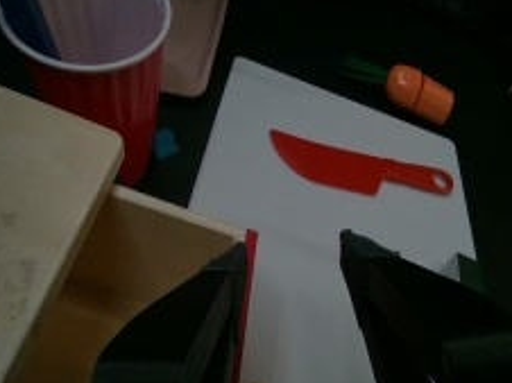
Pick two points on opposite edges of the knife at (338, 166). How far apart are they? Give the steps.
True span ≈ 15.5 cm
Edges: (277, 152), (446, 192)
Span in the image = √((446 − 277)² + (192 − 152)²) = 174 px
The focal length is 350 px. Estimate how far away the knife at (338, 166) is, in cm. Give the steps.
Depth = focal length × true span ÷ span in the image = 350 × 15.5 ÷ 174 = 31.2 cm
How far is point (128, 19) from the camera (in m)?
0.23
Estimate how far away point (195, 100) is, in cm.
30.3
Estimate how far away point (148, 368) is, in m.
0.07
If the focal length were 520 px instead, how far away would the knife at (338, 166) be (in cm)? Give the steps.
Depth = focal length × true span ÷ span in the image = 520 × 15.5 ÷ 174 = 46.3 cm
